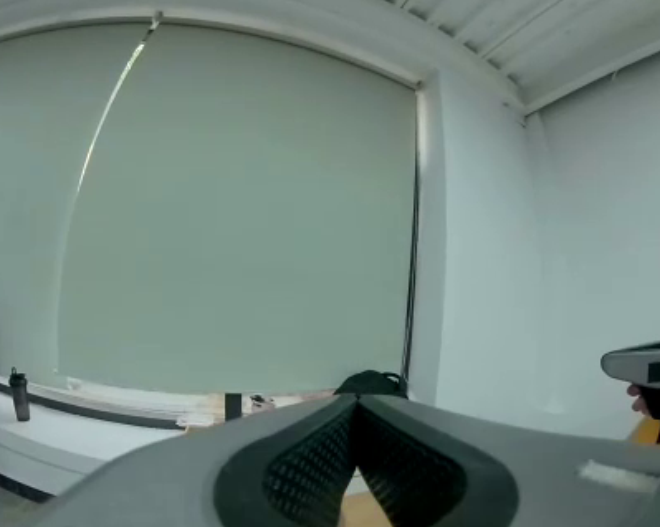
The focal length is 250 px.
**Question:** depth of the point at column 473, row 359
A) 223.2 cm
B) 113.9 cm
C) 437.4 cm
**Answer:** B

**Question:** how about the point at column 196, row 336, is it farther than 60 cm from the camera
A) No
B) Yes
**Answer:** B

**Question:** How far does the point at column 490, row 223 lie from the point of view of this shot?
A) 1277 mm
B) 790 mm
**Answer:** A

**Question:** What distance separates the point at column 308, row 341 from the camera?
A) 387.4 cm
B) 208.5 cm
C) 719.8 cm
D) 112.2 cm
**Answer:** D

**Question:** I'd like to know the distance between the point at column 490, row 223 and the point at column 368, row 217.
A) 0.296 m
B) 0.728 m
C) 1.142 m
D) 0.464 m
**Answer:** B

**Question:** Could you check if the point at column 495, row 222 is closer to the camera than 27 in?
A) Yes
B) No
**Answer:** B

